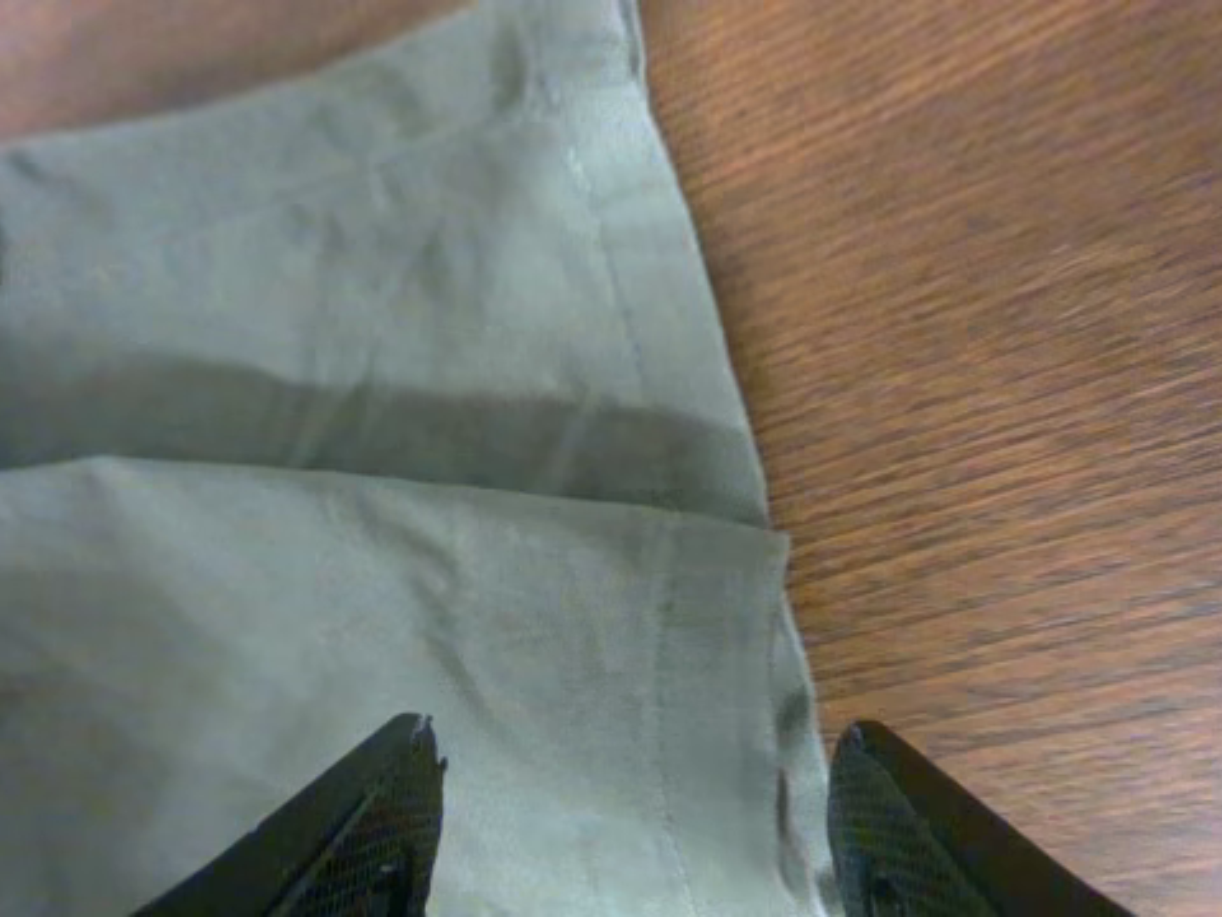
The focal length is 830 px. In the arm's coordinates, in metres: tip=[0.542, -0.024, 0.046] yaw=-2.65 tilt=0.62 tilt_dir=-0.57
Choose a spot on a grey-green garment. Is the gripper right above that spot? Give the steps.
Grey-green garment: pixel (281, 390)
Spot straight below the gripper: (729, 688)
Offset right in the picture ≈ -0.102 m
Offset up in the picture ≈ 0.057 m
Picture right, in the arm's axes = (cos(yaw), sin(yaw)) = (cos(-2.65), sin(-2.65)) = (-0.882, -0.472)
Picture up, in the arm's axes = (-sin(yaw), cos(yaw)) = (0.472, -0.882)
Move = offset right × picture right + offset up × picture up = -0.102 × (-0.882, -0.472) + 0.057 × (0.472, -0.882) = (0.117, -0.002) m
New position = tip + move = (0.542, -0.024) + (0.117, -0.002) = (0.659, -0.026) m
Length of the move = √(0.117² + (-0.002)²) = 0.117 m
Lined up (within 0.02 m)? 0.117 ≥ 0.02, so no
